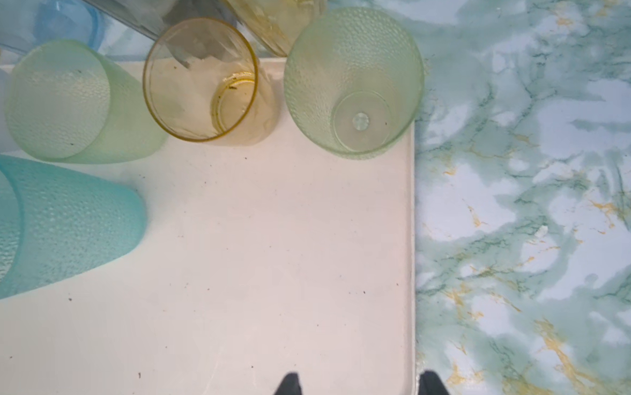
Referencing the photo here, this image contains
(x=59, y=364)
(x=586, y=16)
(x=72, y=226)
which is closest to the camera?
(x=72, y=226)

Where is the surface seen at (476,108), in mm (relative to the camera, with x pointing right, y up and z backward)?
(130, 67, -275)

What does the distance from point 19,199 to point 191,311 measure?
0.144 meters

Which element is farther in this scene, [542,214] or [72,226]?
[542,214]

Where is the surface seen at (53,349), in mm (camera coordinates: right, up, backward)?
(-213, -117, -332)

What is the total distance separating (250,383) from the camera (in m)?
0.300

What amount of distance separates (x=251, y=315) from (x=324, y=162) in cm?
13.0

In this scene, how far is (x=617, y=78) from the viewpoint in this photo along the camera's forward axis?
0.838 ft

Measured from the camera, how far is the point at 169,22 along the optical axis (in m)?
0.245

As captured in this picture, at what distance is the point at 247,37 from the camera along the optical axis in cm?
31.2

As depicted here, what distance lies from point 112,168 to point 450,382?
1.051 ft

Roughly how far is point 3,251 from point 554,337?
0.354m

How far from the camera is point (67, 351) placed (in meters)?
0.330

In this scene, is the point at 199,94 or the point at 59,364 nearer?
the point at 199,94

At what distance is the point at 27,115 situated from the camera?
0.250 meters

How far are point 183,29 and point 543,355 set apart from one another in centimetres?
33.4

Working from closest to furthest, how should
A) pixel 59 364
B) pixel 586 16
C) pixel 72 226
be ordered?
1. pixel 72 226
2. pixel 586 16
3. pixel 59 364

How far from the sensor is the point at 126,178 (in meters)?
0.325

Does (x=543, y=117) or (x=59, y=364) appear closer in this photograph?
(x=543, y=117)

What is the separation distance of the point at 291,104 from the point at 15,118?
0.183 m

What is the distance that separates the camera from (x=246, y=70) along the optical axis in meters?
0.295

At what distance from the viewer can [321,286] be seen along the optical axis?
29.1cm

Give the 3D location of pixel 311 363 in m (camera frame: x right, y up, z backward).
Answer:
(-0.001, -0.122, -0.291)
